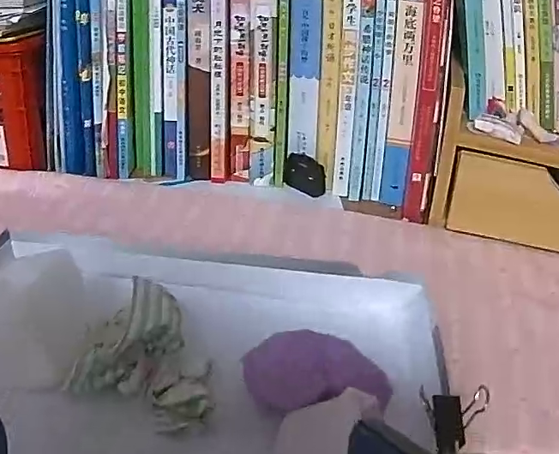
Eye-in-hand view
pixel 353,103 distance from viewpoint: 56.0 centimetres
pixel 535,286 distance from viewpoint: 47.3 centimetres
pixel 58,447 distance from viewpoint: 29.7 centimetres
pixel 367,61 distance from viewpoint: 53.5 centimetres
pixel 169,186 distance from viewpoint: 59.2 centimetres
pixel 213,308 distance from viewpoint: 41.3 centimetres
